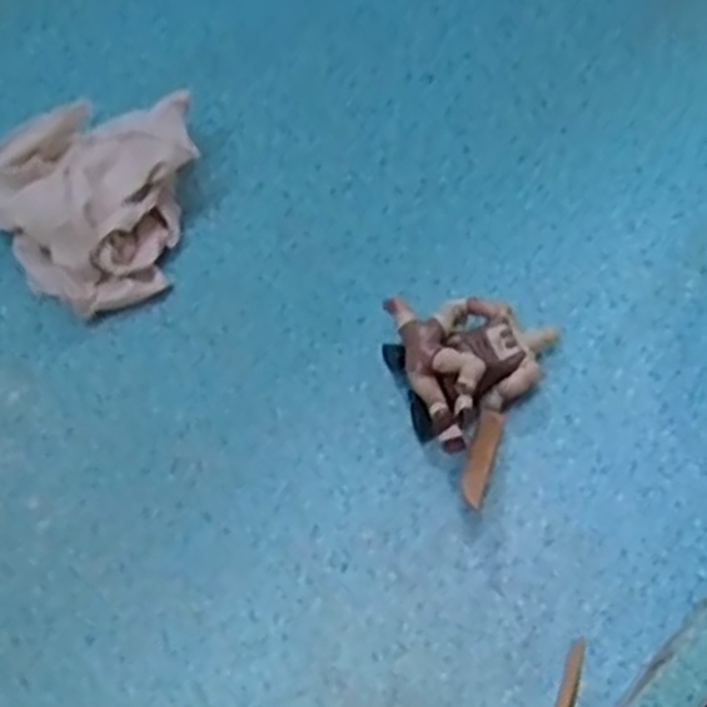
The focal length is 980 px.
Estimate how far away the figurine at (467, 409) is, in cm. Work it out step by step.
Endpoints: (470, 296), (471, 511)
True size: about 7.5 cm
Size in the image = sqrt((471 - 470)^2 + (511 - 296)^2) = 215 px
Depth = focal length * true size / size in the image = 980 * 7.5 / 215 = 34.2 cm
